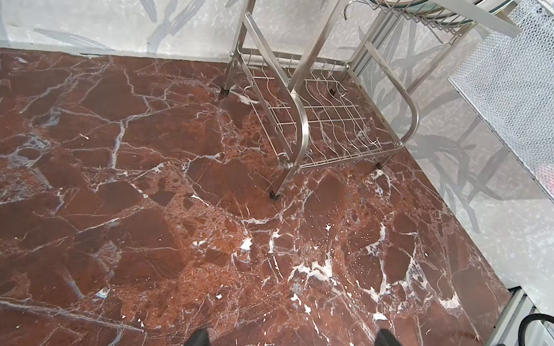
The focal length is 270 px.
Of the surface at x=475, y=137 and the surface at x=278, y=284, the camera is farther from the surface at x=475, y=137.
The Euclidean distance from the surface at x=302, y=307 to the surface at x=258, y=325 measures 71 mm.
The camera sees the surface at x=457, y=324 at a depth of 468 mm.
From the lens, the surface at x=180, y=167 is about 420 mm away.
The surface at x=180, y=167 lies at a distance from the surface at x=457, y=324 of about 561 mm.
Going straight from the surface at x=278, y=284 to the surface at x=220, y=236 covers 105 mm.
